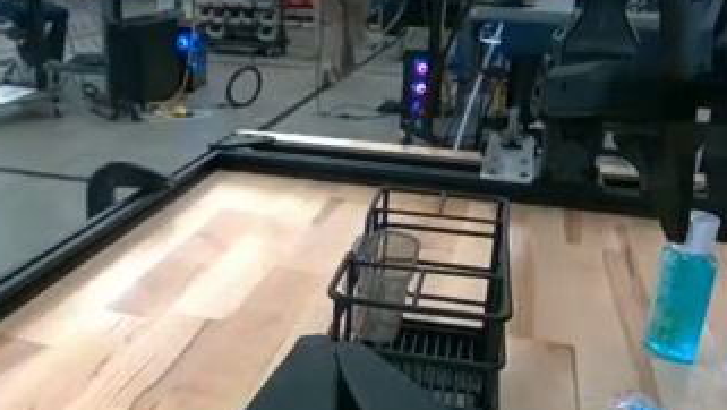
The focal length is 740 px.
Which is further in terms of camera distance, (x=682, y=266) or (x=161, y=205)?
(x=161, y=205)

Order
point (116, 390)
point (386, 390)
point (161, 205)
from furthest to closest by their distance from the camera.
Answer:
point (161, 205), point (116, 390), point (386, 390)

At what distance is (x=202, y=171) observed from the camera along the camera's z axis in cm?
86.4

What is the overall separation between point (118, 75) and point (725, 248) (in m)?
3.656

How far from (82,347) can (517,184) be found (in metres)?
0.541

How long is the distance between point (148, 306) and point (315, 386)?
0.490 m

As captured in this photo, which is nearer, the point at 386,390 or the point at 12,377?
the point at 386,390

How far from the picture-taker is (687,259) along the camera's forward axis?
501 mm

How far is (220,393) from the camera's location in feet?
1.472

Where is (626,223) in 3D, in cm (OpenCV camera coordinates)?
(26.5, 2.0, 79.3)

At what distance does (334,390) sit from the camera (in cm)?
8.6

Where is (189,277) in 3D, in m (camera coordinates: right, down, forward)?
(-0.147, 0.061, 0.599)

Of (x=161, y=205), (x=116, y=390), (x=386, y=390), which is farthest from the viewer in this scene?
(x=161, y=205)

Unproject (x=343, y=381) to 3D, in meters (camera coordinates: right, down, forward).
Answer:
(-0.003, 0.022, 0.090)

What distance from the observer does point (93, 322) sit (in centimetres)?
51.7

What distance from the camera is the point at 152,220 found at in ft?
2.340

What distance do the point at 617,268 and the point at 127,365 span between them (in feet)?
1.438

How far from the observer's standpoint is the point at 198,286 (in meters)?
0.587

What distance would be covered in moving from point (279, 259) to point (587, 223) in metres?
0.332

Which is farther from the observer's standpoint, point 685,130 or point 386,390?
point 685,130

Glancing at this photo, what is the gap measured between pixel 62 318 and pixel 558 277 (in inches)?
16.19

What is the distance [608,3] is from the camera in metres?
0.645

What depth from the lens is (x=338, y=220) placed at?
749mm
